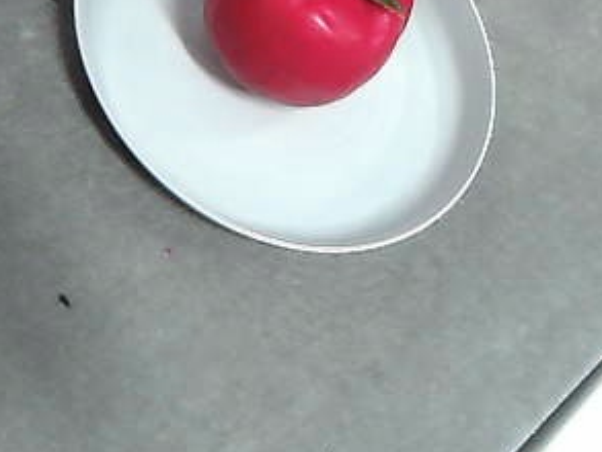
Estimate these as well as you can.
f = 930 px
How far back from the lens is the point at (266, 222), in centimetres?
36.7 centimeters
Is the point at (38, 362) or is the plate @ (288, 183) the farther one from the camera?
the plate @ (288, 183)
Does the point at (516, 192) lie farther from the camera than the tomato @ (309, 1)? Write 1 for yes and 0 for no.
1
